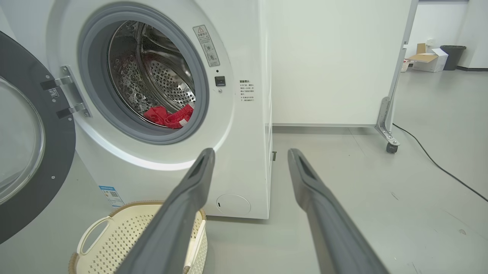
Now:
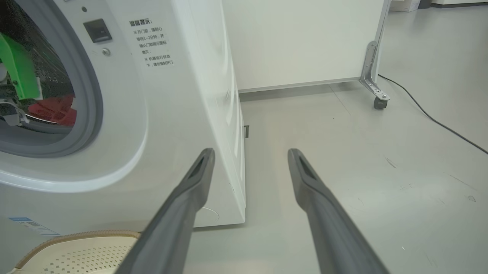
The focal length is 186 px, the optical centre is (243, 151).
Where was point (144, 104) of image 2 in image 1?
[229, 120]
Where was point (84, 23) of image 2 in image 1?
[215, 77]
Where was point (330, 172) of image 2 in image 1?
[342, 195]
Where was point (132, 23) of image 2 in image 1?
[240, 81]
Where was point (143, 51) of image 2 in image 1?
[241, 93]
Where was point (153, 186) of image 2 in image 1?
[214, 174]
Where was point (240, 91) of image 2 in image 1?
[274, 124]
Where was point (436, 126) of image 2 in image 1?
[440, 172]
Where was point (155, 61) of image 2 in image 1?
[245, 99]
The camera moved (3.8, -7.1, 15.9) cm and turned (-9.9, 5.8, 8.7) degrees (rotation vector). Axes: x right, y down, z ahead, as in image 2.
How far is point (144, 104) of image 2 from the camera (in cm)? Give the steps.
Same point in image 1: (229, 120)
Lens distortion: small
With the camera's turn undone = (229, 120) rotated by (9.9, -5.8, -8.7) degrees = (201, 89)
Shift in x = 201 - 144 = 57 px
Pixels from centre = 201 - 243 = -42 px
Depth = (focal length * move right - pixels from centre * move ahead) / shift = (186 * 3.8 - (-42) * 15.9) / 57 = (706.8 - (-667.8)) / 57 = 1374.6 / 57 = 24.1 cm
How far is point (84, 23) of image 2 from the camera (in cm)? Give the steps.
Same point in image 1: (215, 77)
Lens distortion: too large to triangulate
Depth by eye: about 17.9 cm
